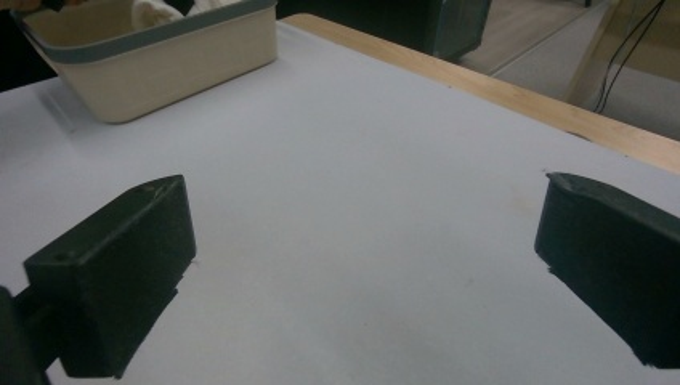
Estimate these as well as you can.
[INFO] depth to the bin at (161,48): 0.371 m
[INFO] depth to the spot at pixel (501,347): 0.215 m
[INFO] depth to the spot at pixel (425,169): 0.335 m
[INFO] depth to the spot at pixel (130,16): 0.476 m
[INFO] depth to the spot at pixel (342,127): 0.387 m
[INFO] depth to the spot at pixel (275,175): 0.334 m
